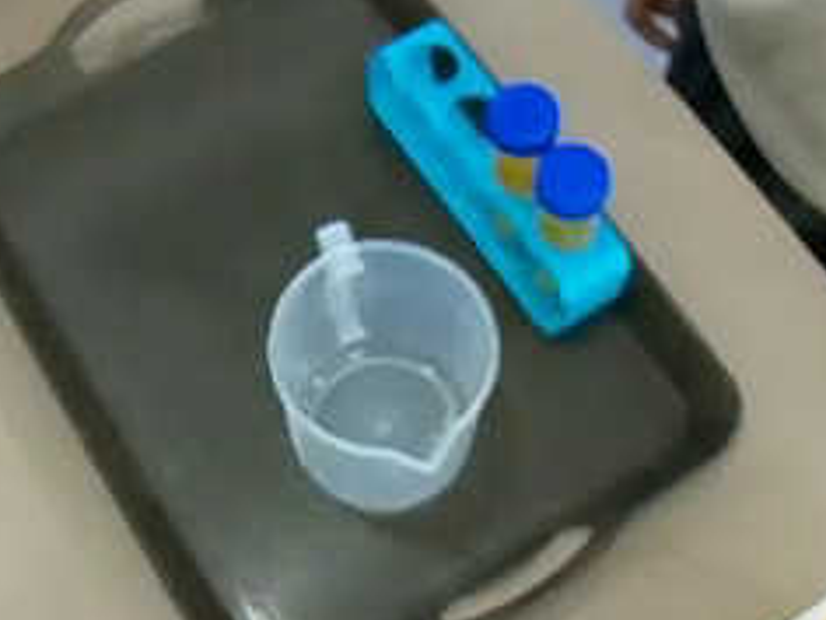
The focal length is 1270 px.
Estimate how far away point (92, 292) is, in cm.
66.4
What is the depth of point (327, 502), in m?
0.616
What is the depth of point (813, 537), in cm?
59.8
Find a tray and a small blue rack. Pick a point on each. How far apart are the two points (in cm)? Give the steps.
Tray: pixel (141, 176), depth ≈ 68.9 cm
Small blue rack: pixel (428, 78), depth ≈ 64.2 cm
Offset in the image plane ≈ 15.9 cm
Depth offset = 68.9 - 64.2 = 4.7 cm
Distance = sqrt(offset in the image plane^2 + depth offset^2) = sqrt(15.9^2 + 4.7^2) = 16.6 cm
